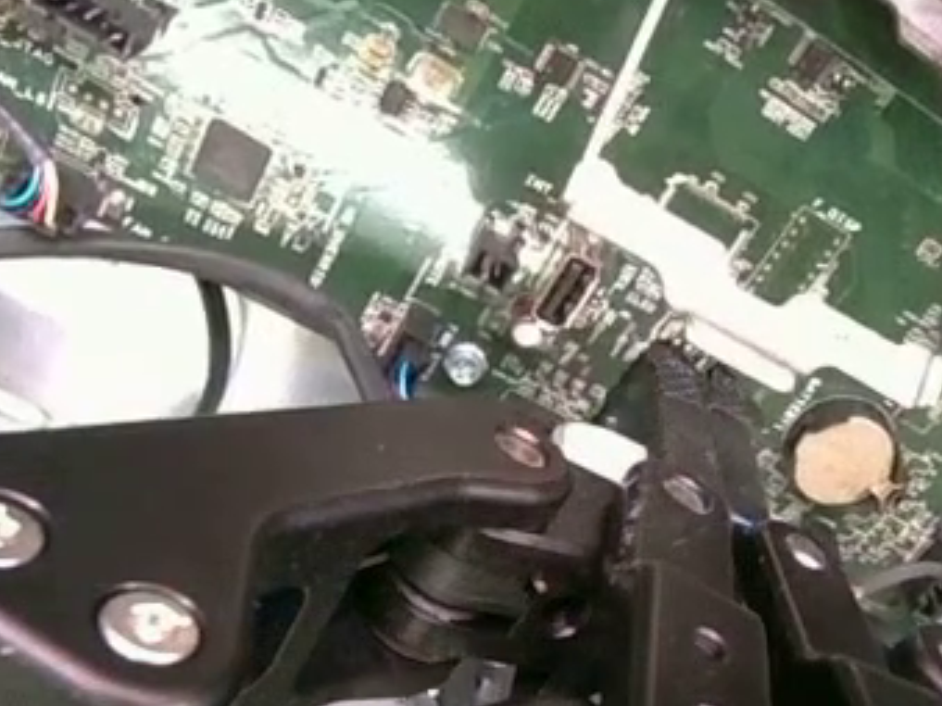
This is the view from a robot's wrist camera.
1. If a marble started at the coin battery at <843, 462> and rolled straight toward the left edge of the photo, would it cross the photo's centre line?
yes
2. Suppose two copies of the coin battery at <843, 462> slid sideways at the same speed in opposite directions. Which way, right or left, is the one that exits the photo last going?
left
